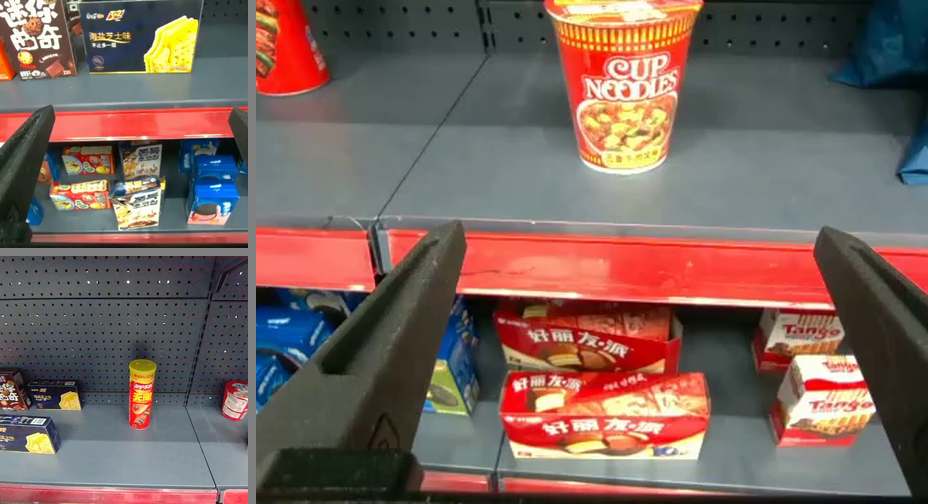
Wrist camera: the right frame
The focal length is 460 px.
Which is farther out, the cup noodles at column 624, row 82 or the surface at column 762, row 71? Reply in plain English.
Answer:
It's the surface at column 762, row 71.
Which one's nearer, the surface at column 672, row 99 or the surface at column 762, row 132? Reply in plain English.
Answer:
The surface at column 672, row 99 sits closer.
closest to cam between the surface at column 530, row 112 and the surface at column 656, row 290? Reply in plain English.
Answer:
Going with the surface at column 656, row 290.
